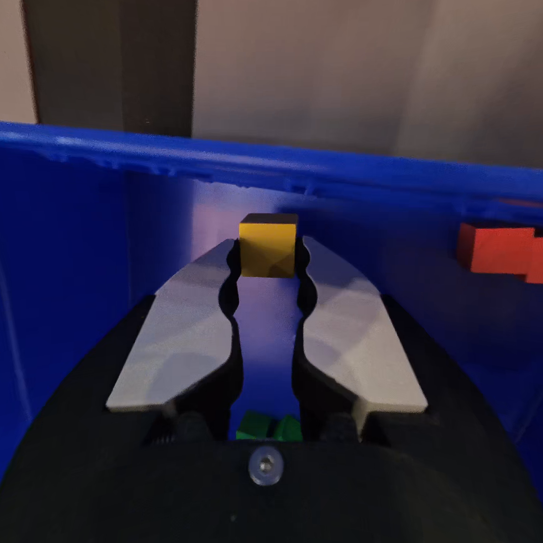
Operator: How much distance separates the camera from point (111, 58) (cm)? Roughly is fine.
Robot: Around 17 cm
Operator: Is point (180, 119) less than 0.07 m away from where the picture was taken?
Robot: No
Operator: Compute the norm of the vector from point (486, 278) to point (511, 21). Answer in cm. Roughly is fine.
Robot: Around 11 cm
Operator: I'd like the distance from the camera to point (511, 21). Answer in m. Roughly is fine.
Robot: Around 0.11 m
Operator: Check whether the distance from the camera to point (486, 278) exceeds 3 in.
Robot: Yes
